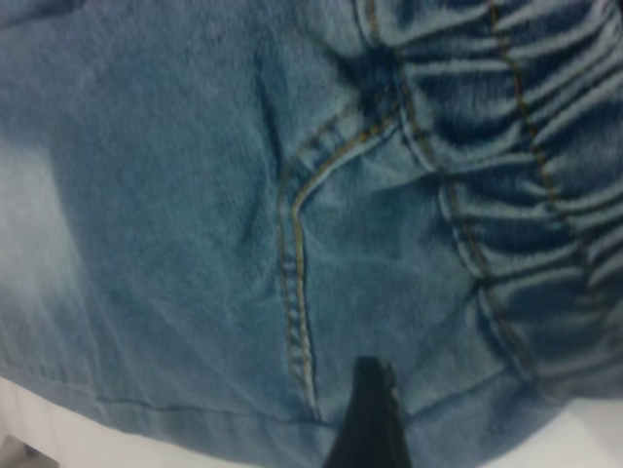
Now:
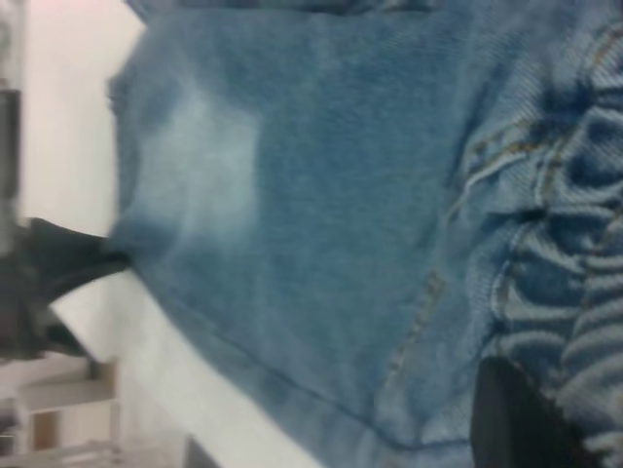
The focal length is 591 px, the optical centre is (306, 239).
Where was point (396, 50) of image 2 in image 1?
[123, 31]
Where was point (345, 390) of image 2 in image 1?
[214, 387]
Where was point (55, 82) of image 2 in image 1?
out of view
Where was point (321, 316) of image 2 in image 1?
[167, 323]
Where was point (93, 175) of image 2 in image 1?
out of view
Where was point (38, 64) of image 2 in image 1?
out of view
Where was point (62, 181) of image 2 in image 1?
out of view
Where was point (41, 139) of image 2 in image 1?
out of view
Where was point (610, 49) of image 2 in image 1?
out of view
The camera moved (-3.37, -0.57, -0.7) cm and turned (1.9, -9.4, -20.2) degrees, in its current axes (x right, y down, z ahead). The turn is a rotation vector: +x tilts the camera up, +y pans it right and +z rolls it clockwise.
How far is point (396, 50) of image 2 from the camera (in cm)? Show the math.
Match in image 1: (123, 31)
Lens distortion: small
With the camera's turn undone = (123, 31) rotated by (-1.9, 9.4, 20.2) degrees = (300, 26)
Disparity in x = 300 - 396 = -96 px
Pixels from centre = 300 - 306 = -6 px
Depth = (focal length * move right - pixels from centre * move ahead) / disparity = (591 * (-3.37) - (-6) * (-0.7)) / (-96) = (-1991.67 - 4.2) / (-96) = -1995.87 / (-96) = 20.8 cm
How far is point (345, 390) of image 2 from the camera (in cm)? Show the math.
Match in image 1: (214, 387)
Lens distortion: small
With the camera's turn undone = (214, 387) rotated by (-1.9, 9.4, 20.2) degrees = (261, 381)
Disparity in x = 261 - 345 = -84 px
Pixels from centre = 261 - 306 = -45 px
Depth = (focal length * move right - pixels from centre * move ahead) / disparity = (591 * (-3.37) - (-45) * (-0.7)) / (-84) = (-1991.67 - 31.5) / (-84) = -2023.17 / (-84) = 24.1 cm
